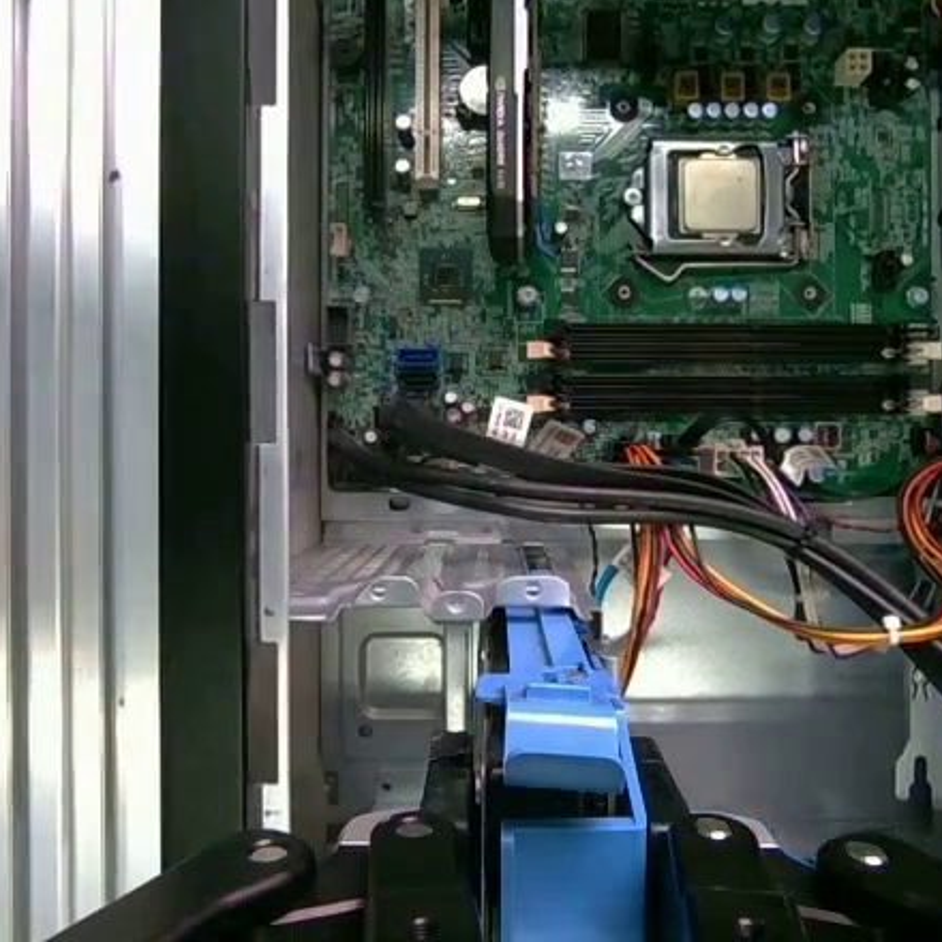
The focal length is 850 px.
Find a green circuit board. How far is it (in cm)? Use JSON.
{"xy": [675, 22], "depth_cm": 34.3}
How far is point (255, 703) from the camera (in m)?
0.188
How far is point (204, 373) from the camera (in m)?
0.184
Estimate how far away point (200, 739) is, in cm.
18.3
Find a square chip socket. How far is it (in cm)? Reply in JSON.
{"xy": [713, 204], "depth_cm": 33.8}
